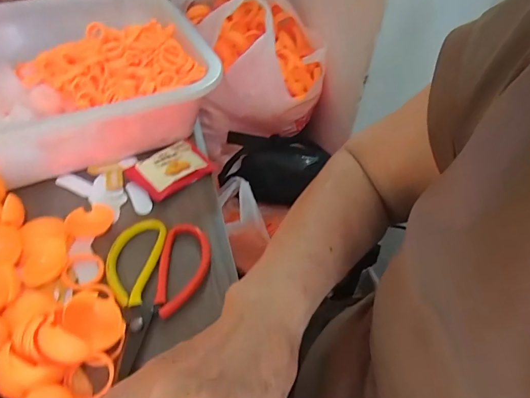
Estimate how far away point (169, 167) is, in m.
0.41
